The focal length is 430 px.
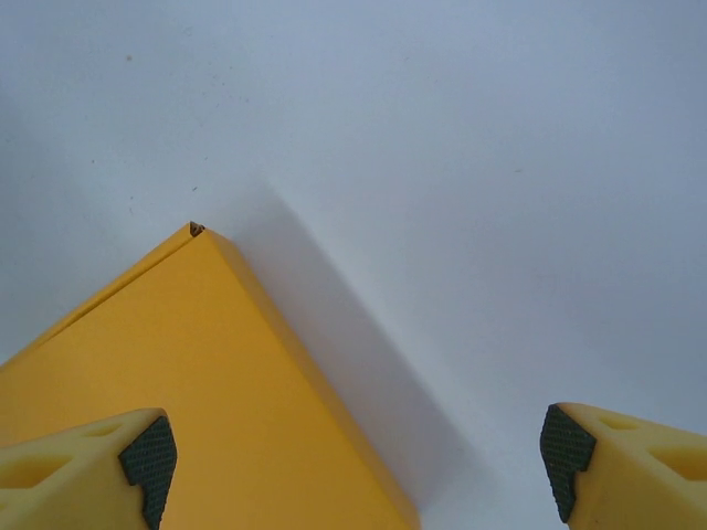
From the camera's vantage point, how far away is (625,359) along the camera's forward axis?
0.605ft

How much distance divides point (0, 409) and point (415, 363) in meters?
0.180

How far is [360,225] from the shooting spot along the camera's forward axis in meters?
0.204

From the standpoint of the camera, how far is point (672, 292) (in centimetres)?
18.7

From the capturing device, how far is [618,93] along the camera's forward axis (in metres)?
0.204

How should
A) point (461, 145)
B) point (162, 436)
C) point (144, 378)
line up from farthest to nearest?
point (461, 145) → point (144, 378) → point (162, 436)

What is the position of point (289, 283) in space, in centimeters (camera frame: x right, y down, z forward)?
(-3.1, 0.9, 20.2)

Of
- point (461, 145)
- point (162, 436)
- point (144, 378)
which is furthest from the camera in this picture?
point (461, 145)

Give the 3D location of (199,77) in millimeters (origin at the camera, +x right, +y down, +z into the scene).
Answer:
(-82, -98, 225)

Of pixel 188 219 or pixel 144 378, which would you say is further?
pixel 188 219

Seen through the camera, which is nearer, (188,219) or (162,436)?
(162,436)

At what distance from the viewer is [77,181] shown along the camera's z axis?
0.221 m

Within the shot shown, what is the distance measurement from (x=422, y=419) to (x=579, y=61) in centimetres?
18.6

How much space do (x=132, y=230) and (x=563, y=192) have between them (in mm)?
209

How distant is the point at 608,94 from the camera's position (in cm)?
20.5

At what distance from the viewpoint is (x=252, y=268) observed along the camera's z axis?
8.07 inches

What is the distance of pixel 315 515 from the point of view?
16.5cm

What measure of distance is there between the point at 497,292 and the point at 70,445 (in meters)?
0.166

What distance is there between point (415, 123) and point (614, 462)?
0.174 m

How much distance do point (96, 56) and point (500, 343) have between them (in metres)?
0.257

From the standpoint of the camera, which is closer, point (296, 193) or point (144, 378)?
point (144, 378)

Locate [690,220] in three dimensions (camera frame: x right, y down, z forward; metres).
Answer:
(0.150, -0.020, 0.191)

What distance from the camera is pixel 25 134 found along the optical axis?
0.750 ft
